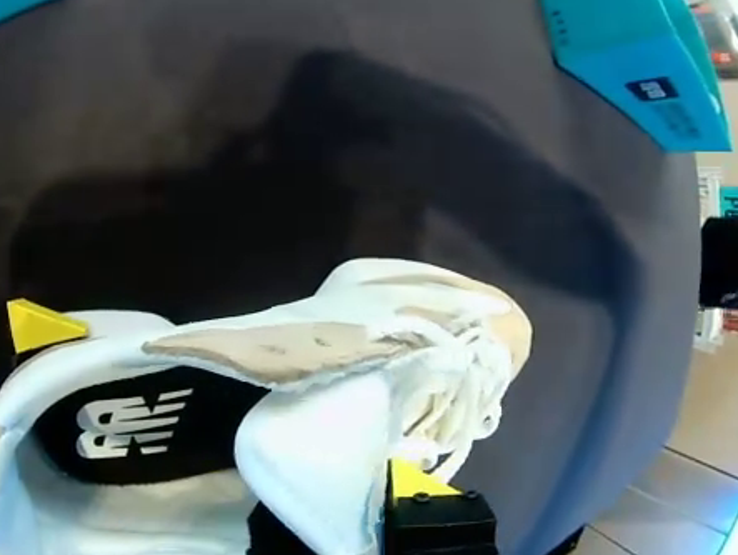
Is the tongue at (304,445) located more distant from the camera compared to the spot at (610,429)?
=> No
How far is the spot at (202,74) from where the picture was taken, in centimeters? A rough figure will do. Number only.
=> 16
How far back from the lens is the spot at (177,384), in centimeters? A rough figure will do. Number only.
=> 12
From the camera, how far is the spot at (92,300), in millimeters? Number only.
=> 141
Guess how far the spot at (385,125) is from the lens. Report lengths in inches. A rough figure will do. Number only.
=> 8
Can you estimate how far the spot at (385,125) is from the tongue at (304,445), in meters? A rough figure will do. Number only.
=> 0.19
